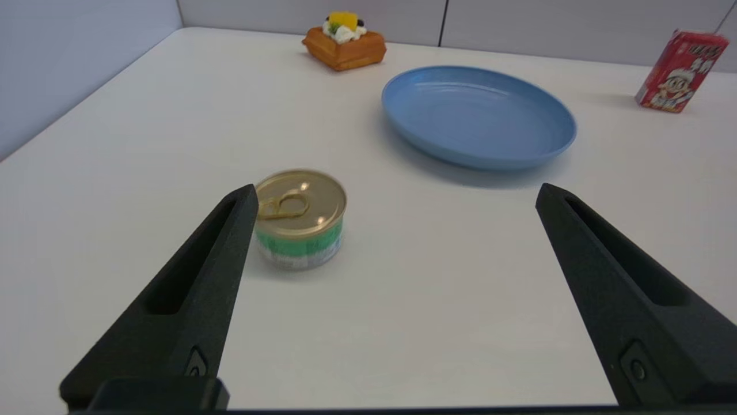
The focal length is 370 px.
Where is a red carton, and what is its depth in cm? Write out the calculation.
Location: (694, 48)
Endpoints: (660, 56), (700, 83)
Apparent span = √((700 - 660)² + (83 - 56)²) = 48 px
Physical span ≈ 5.6 cm
Depth = focal length · physical span / apparent span = 370 · 5.6 / 48 = 43.2 cm
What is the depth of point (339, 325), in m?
0.223
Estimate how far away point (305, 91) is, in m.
0.443
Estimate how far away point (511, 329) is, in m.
0.228
